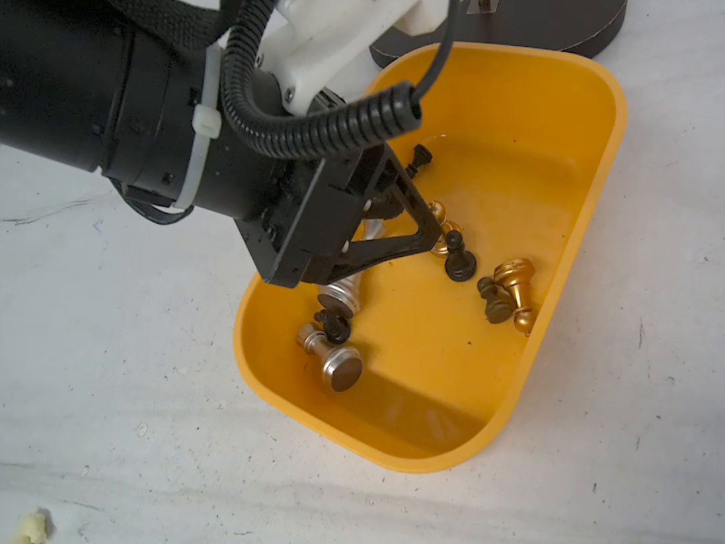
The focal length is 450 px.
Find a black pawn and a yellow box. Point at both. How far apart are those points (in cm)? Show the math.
Black pawn: at (460, 261), depth ≈ 29.0 cm
Yellow box: at (522, 131), depth ≈ 31.1 cm
Difference in the image plane ≈ 9.9 cm
Depth difference = 31.1 - 29.0 = 2.1 cm
Distance = √(difference in the image plane² + depth difference²) = √(9.9² + 2.1²) = 10.1 cm
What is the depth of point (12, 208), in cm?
47.5
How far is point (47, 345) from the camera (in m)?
0.379
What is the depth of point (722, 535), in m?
0.211
